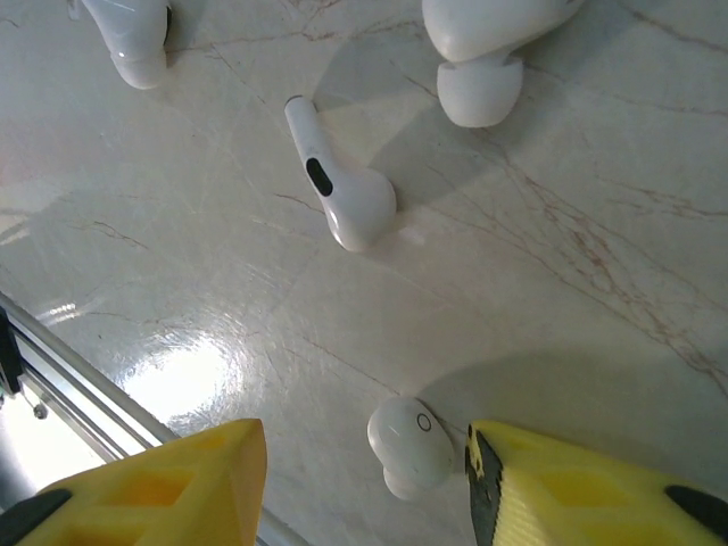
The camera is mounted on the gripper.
How far away from the viewer does the table seen at (569, 284) sit? Report lengths in inches. Return JSON.
Answer: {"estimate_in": 3.0}
Is the surface at (718, 410) nearer than 5 in to the camera or not? Return JSON.
Answer: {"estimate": true}
depth from camera for the surface at (601, 356)
Report lengths in inches. Return JSON.
Answer: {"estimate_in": 3.0}
Hey, which is nearer the camera, the surface at (253, 106) or the surface at (75, 360)? Return JSON.
Answer: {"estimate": "surface at (253, 106)"}
What depth does the camera see the surface at (628, 215) at? Report lengths in inches. Return JSON.
Answer: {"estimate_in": 2.6}
How far away from the viewer does the surface at (339, 347) sit? Report lengths in inches. Return JSON.
Answer: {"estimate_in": 4.5}
What's the depth to the surface at (461, 241)? Report lengths in inches. Return JSON.
Answer: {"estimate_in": 3.3}
